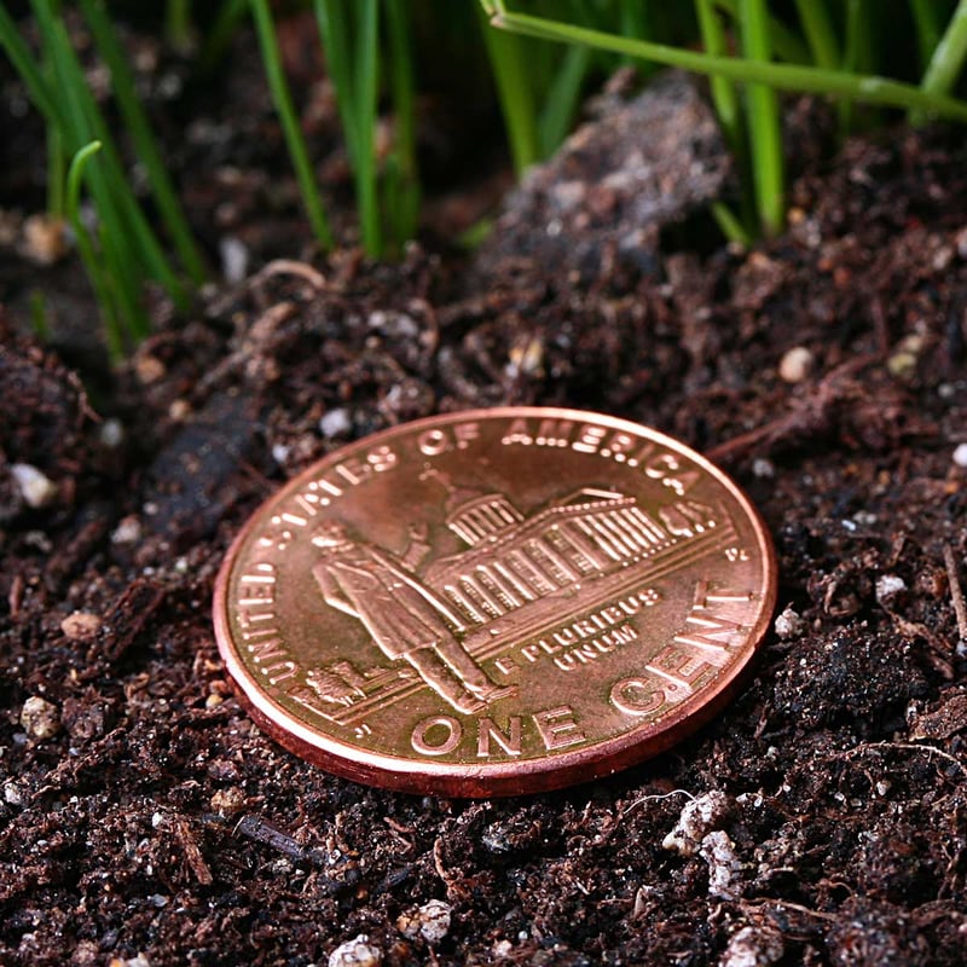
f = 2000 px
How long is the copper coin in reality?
roughly 0.8 in
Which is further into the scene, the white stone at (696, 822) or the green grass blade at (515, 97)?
the green grass blade
